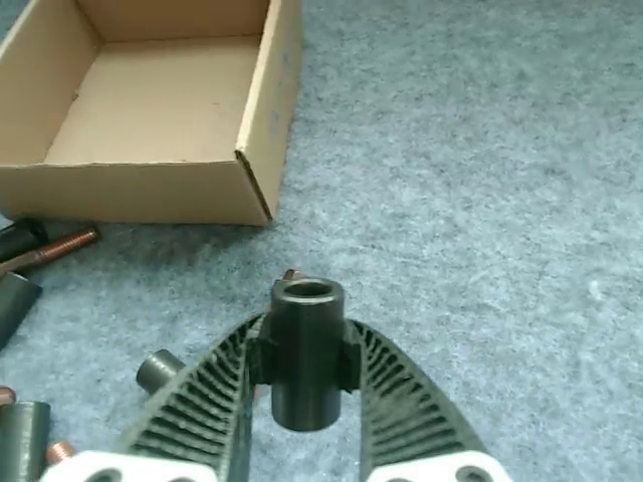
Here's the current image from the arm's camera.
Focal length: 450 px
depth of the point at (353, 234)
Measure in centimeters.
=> ~22.2cm
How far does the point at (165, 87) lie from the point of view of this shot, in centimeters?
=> ~28.8cm
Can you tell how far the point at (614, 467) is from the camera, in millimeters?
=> ~163mm
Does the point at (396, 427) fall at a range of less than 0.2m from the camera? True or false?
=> true
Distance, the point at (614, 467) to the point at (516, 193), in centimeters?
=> ~12.2cm
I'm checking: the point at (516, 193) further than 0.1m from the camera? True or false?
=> true
